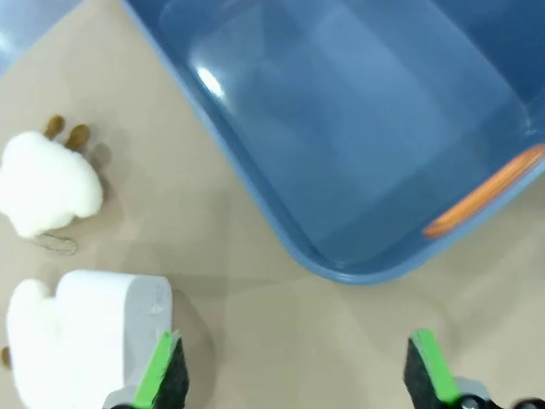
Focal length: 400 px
What's the range from the camera to the spot at [222, 299]? [centimeters] Answer in a sentence.
The image puts the spot at [222, 299] at a depth of 25.6cm.
What's the range from the camera to the spot at [394, 114]? [centimeters] Answer in a sentence.
The image puts the spot at [394, 114] at a depth of 25.5cm.
What's the range from the camera to the plush at [31, 349]? [centimeters] Answer in a sentence.
The image puts the plush at [31, 349] at a depth of 22.5cm.
What's the range from the camera to the spot at [483, 195]? [centimeters] Answer in a sentence.
The image puts the spot at [483, 195] at a depth of 17.5cm.
What's the range from the camera to the spot at [514, 279]? [centimeters] Answer in a sentence.
The image puts the spot at [514, 279] at a depth of 22.9cm.
What's the range from the camera to the spot at [344, 102]? [centimeters] Answer in a sentence.
The image puts the spot at [344, 102] at a depth of 26.2cm.
How far is the plush at [31, 349] to the spot at [222, 299]? [centimeters] Answer in a sentence.
The vector from the plush at [31, 349] to the spot at [222, 299] has a length of 14.2cm.
Estimate the camera's range to the spot at [216, 207]. [centimeters] Answer in a sentence.
The spot at [216, 207] is at a depth of 26.8cm.
